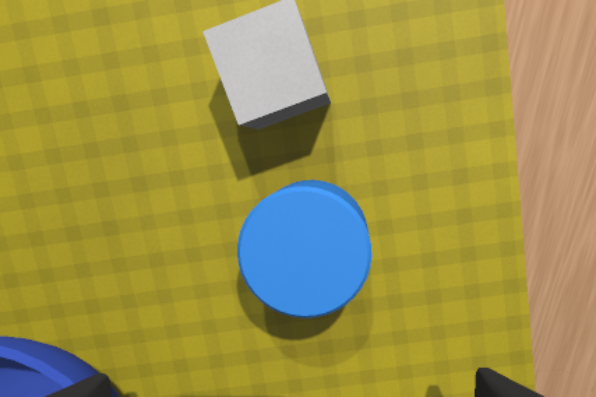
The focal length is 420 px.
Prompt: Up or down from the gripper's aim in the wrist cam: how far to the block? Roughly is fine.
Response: Up by 80 millimeters.

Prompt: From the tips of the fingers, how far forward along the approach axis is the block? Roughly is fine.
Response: Approximately 7 millimeters.

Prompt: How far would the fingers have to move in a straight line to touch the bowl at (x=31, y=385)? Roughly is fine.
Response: Approximately 94 millimeters.

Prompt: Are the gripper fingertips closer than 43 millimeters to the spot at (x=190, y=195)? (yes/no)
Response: No.

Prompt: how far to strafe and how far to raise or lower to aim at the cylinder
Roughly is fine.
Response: Right by 3 millimeters and up by 36 millimeters.

